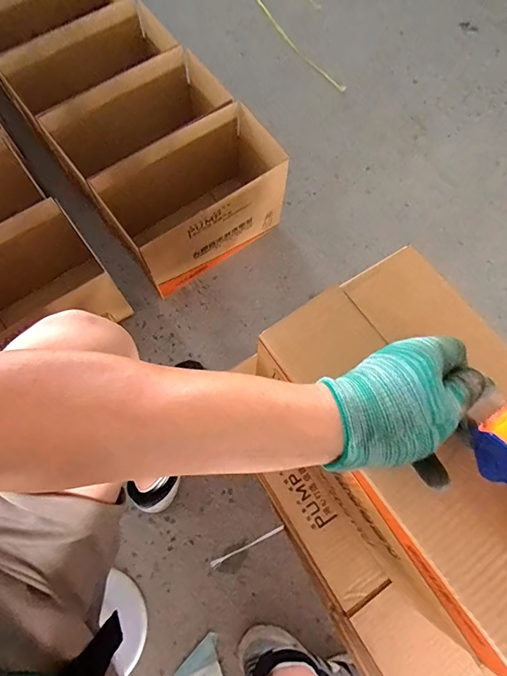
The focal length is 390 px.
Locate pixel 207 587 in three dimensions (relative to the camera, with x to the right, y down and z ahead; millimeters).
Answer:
(-86, 464, 728)

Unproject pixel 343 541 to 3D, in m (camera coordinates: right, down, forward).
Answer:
(0.115, 0.259, 0.499)

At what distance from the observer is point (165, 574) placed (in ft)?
2.386

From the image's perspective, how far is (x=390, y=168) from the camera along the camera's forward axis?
1.016m

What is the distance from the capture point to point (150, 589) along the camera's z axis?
2.358ft

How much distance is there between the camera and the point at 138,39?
0.967 m

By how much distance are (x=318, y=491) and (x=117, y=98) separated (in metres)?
0.869

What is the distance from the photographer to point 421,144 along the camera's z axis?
1045 millimetres

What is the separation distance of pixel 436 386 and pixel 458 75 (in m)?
1.289

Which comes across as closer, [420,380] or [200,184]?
[420,380]

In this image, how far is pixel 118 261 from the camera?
0.946 m

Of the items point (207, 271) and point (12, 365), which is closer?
point (12, 365)

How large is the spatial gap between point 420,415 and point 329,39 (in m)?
1.349

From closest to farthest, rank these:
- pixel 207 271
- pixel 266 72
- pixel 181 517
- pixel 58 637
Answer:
pixel 58 637, pixel 181 517, pixel 207 271, pixel 266 72

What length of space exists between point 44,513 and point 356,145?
1.071m

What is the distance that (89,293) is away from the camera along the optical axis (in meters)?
0.671

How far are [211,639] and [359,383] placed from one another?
697 mm

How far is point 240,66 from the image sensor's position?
111.7 centimetres

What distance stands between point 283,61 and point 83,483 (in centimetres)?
127.9

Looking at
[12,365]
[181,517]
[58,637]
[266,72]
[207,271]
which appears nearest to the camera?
[12,365]

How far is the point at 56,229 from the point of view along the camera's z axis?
761 millimetres

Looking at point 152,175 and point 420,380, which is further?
point 152,175

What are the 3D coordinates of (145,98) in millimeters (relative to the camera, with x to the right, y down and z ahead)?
(-246, -544, 889)
